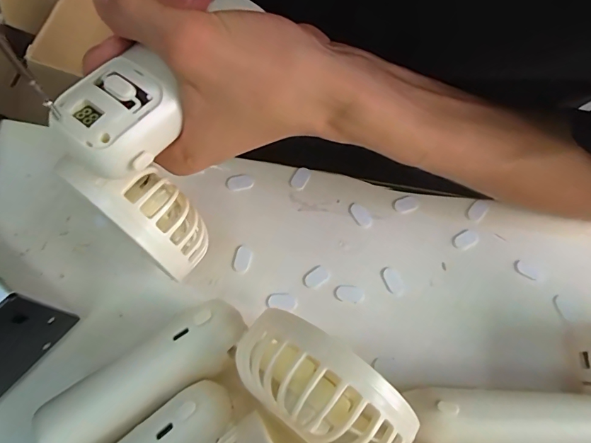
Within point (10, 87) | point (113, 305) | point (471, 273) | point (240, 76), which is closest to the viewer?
point (240, 76)

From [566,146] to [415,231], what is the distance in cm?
9.7

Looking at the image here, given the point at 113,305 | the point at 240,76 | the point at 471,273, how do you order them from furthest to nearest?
the point at 471,273
the point at 113,305
the point at 240,76

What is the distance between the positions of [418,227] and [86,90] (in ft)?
0.714

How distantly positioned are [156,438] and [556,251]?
0.909 ft

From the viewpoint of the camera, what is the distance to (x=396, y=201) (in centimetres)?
28.8

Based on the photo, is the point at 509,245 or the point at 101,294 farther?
the point at 509,245

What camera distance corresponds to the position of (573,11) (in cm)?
24.1

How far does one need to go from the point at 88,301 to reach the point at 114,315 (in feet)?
0.063

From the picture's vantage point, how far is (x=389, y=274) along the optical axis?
26.8 cm

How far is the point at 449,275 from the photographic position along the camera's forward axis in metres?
0.272

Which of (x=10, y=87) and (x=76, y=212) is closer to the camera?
(x=76, y=212)

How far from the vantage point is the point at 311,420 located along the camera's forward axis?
0.611ft

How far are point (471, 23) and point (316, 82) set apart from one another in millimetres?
176

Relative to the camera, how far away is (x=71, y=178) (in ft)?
0.595

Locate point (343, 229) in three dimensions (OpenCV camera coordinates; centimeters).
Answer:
(3.3, 0.6, 27.7)

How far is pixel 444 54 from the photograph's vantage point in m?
0.289

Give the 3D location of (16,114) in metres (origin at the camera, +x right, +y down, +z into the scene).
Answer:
(-0.553, -0.213, 0.764)

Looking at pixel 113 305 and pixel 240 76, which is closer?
pixel 240 76

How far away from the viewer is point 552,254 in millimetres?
286

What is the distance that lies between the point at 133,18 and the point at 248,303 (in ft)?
0.552

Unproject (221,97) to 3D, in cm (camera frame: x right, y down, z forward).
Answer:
(-3.0, -5.0, 15.9)

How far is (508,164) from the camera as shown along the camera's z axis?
0.219m
